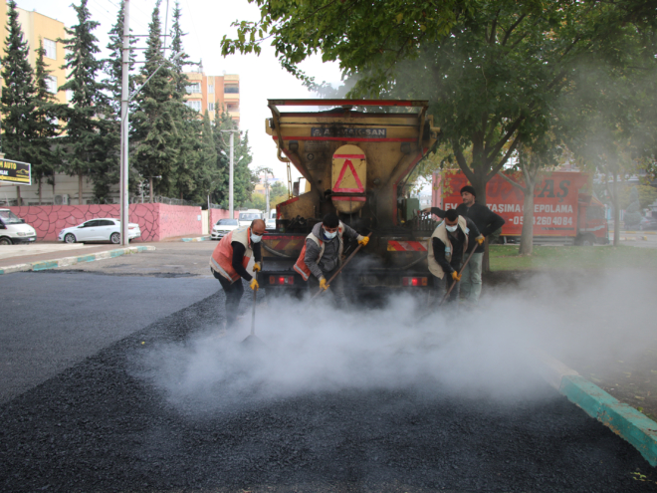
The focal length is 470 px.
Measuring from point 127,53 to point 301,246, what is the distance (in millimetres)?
16478

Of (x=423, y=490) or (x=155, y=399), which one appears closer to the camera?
(x=423, y=490)

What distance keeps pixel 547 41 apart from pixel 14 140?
28788 mm

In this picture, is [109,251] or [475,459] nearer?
[475,459]

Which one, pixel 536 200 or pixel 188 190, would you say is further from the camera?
pixel 188 190

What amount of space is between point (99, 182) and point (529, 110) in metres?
25.6

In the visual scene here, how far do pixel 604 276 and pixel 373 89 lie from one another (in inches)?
260

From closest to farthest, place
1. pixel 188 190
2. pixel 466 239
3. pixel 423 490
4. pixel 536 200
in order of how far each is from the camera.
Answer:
pixel 423 490
pixel 466 239
pixel 536 200
pixel 188 190

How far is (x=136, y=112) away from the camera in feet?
87.4

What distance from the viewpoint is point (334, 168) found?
6082 mm

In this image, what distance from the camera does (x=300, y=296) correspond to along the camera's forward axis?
5858mm

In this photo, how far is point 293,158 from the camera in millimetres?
6599

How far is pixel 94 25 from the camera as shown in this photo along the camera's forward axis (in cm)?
2596

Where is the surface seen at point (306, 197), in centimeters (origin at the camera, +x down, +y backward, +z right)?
(-72, -688, -33)

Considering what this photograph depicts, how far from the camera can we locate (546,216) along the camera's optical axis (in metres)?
20.9

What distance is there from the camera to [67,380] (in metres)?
3.84

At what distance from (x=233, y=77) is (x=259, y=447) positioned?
221 feet

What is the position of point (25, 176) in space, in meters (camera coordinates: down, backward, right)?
(-2.74, -18.37, -11.91)

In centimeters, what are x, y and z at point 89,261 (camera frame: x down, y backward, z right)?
(44, -1369, -700)

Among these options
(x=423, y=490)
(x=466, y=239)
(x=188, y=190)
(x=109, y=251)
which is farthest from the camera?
(x=188, y=190)

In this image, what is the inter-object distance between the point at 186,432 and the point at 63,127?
29417 mm

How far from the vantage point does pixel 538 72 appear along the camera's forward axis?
7.70m

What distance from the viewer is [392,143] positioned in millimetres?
6438
